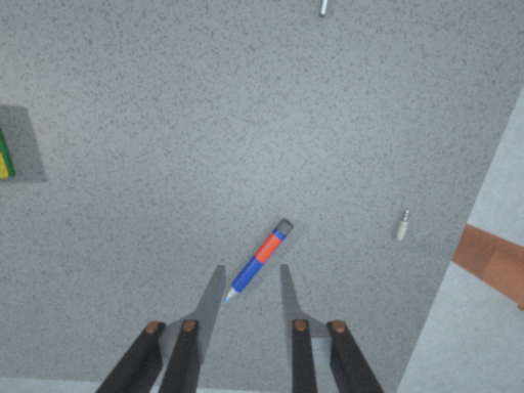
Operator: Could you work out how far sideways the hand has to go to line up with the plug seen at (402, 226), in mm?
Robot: right by 167 mm
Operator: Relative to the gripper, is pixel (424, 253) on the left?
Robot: no
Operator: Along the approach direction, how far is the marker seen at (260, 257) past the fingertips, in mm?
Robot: 102 mm
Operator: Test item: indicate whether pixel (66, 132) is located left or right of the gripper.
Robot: left
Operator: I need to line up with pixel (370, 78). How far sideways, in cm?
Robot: right by 11.2 cm
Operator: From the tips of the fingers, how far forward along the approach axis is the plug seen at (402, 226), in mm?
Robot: 116 mm
